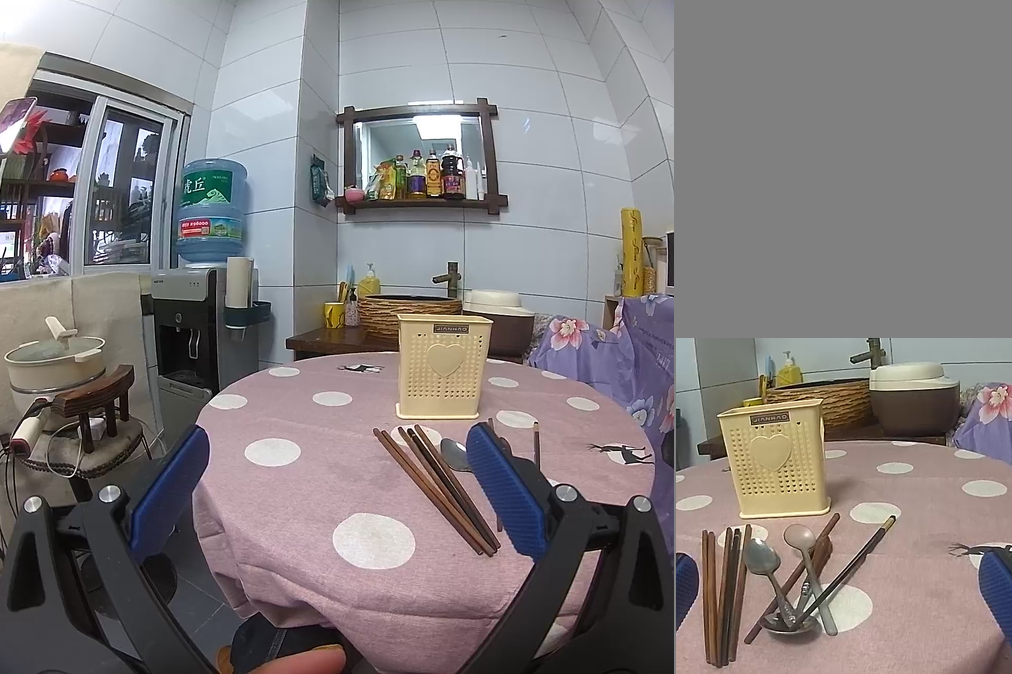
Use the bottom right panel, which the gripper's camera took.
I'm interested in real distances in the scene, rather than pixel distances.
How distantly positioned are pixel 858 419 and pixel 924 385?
0.920 ft

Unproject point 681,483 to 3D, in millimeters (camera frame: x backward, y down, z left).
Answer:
(-690, -40, 349)

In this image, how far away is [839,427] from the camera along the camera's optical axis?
39.79 inches

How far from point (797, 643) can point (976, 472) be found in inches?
17.69

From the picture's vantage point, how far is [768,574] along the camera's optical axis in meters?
0.353

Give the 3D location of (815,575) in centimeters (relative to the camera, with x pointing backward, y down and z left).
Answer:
(-33.4, 6.8, 2.7)

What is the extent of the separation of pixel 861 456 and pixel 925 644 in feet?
1.790

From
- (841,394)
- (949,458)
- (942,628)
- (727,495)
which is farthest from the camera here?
(841,394)

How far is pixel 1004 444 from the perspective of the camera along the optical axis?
0.763m

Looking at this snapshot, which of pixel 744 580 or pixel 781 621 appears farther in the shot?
pixel 744 580

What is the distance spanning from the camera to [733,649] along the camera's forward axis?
254mm

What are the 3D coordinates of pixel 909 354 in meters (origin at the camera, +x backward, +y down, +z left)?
(-1.218, -0.569, -0.252)

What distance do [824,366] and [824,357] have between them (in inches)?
1.48

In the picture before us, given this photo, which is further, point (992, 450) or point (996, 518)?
point (992, 450)

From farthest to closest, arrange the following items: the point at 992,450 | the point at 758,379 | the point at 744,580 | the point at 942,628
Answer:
the point at 758,379 → the point at 992,450 → the point at 744,580 → the point at 942,628

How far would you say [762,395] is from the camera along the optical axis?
4.505ft

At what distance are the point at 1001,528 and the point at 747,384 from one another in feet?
4.032

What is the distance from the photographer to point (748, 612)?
300 mm

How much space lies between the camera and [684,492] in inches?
24.76

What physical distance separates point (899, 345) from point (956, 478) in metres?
0.856

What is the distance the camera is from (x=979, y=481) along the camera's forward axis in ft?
1.765

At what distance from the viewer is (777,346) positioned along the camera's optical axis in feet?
4.405

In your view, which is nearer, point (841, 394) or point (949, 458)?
point (949, 458)
